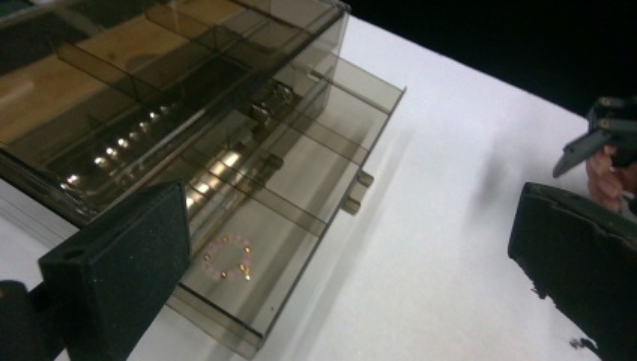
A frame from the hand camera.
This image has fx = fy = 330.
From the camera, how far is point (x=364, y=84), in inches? Somewhere near 11.3in.
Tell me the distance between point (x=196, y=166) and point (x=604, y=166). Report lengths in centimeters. Roughly 31.1cm in a straight line.
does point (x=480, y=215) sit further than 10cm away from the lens yes
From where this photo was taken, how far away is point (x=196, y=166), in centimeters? The camera is 16.0cm from point (x=196, y=166).
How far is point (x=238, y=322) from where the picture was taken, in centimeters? Around 14.2cm.
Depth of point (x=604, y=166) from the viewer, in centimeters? Somewhere near 26.3cm.
